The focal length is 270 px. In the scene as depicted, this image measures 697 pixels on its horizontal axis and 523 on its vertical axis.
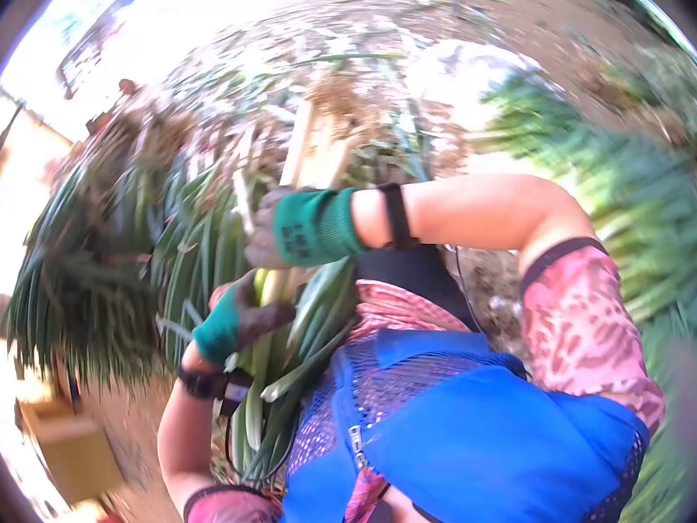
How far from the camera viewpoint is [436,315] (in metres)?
0.46

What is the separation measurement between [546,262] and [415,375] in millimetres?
158

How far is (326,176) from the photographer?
11.83 inches

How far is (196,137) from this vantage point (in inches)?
32.51

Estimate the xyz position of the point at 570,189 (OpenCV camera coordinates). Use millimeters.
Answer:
(677, -230, 593)

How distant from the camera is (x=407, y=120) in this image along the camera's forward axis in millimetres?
970

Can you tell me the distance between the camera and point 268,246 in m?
0.29

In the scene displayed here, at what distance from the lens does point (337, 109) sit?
0.29 meters

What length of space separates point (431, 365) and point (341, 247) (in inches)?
5.94

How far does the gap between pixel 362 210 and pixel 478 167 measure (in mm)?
819

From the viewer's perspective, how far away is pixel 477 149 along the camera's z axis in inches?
34.43

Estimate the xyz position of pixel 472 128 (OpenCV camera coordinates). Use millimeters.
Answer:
(479, -530, 881)

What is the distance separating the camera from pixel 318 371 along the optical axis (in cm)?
36.2

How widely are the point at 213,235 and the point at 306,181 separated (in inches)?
17.95

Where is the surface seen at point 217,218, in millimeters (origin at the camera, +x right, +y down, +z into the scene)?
(-354, -117, 658)

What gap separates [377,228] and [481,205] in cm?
10.2

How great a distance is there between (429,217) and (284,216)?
0.15m

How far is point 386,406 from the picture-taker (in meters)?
0.22
